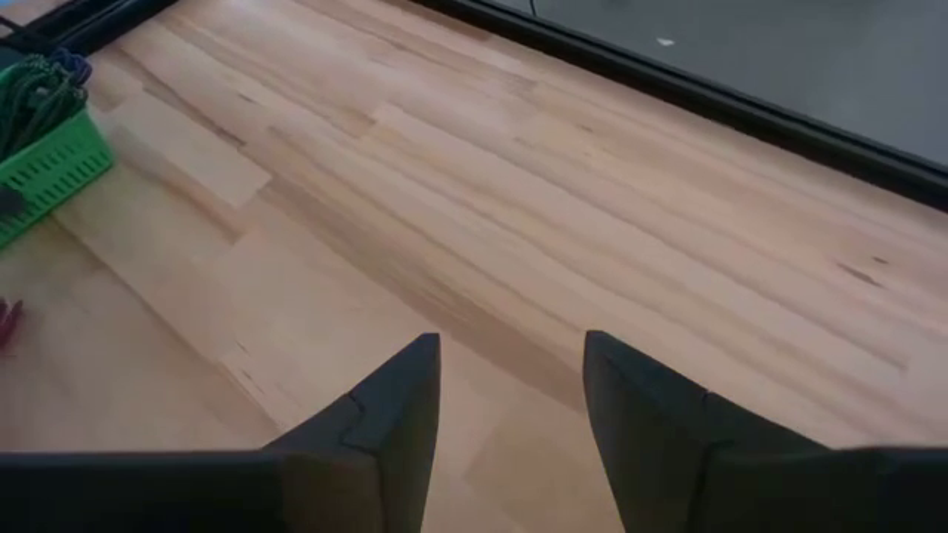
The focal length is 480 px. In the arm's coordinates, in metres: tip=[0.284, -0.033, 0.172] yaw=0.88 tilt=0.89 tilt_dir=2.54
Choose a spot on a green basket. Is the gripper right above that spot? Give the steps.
Green basket: at (61, 163)
Spot straight below the gripper: (523, 471)
Gap right in the picture ≈ -0.354 m
Gap up in the picture ≈ 0.223 m
Picture right, in the arm's axes = (cos(yaw), sin(yaw)) = (cos(0.88), sin(0.88)) = (0.637, 0.771)
Picture up, in the arm's axes = (-sin(yaw), cos(yaw)) = (-0.771, 0.637)
Move = gap right × picture right + gap up × picture up = -0.354 × (0.637, 0.771) + 0.223 × (-0.771, 0.637) = (-0.397, -0.131) m
New position = tip + move = (0.284, -0.033) + (-0.397, -0.131) = (-0.113, -0.164) m
Length of the move = √((-0.397)² + (-0.131)²) = 0.418 m
Lined up (within 0.02 m)? 0.418 ≥ 0.02, so no
